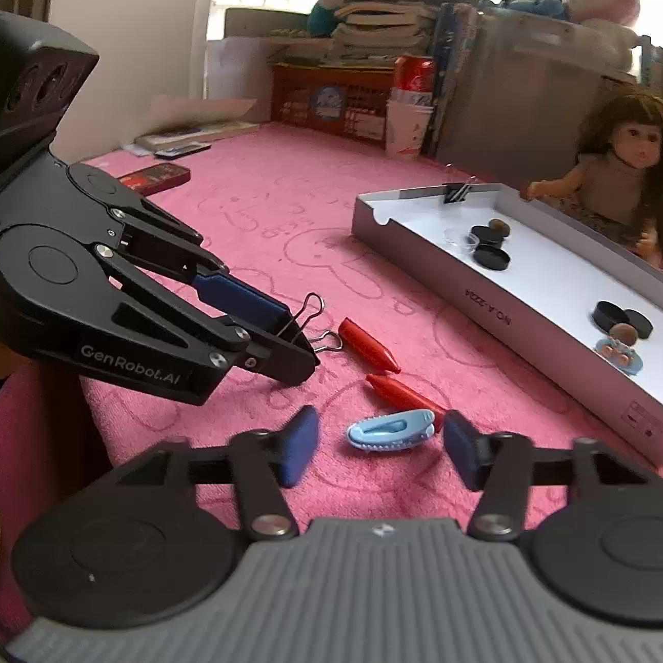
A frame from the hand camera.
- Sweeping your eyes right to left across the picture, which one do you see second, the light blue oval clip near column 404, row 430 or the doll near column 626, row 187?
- The light blue oval clip.
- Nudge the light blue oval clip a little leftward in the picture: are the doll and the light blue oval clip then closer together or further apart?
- Further apart.
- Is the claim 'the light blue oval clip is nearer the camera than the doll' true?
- Yes.
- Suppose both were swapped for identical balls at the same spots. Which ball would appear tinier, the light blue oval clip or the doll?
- The doll.
